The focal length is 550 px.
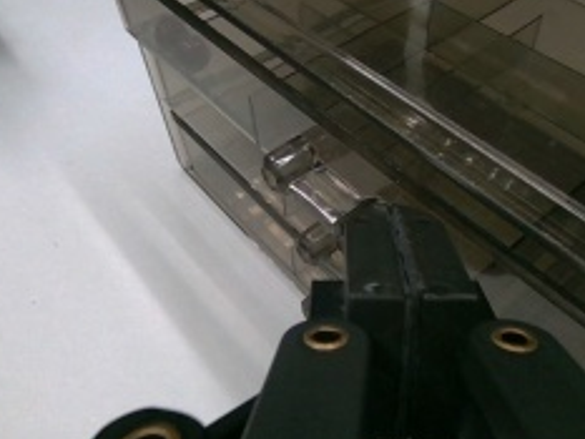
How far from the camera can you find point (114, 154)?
25.9cm

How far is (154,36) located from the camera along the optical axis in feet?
0.58

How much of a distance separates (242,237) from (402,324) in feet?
0.49

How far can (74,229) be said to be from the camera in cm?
23.3

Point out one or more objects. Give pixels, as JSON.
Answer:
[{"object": "clear drawer handle", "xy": [297, 171]}]

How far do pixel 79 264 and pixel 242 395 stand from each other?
0.09 m

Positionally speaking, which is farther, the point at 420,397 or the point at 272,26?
the point at 272,26

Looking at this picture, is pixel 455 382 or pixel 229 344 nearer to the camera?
pixel 455 382

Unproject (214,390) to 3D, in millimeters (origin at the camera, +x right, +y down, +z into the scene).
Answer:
(-25, 56, 183)

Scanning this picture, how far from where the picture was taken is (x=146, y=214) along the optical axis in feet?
0.77

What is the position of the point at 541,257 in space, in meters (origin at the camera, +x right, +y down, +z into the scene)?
(0.041, 0.006, 0.087)

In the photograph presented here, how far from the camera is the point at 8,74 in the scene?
30.9 centimetres

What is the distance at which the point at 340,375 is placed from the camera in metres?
0.06

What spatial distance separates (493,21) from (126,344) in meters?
0.19

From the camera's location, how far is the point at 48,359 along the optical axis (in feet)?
0.65

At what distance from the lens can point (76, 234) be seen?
0.23m

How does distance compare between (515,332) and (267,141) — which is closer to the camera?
(515,332)

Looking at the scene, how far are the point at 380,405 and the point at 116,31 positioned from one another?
305 millimetres
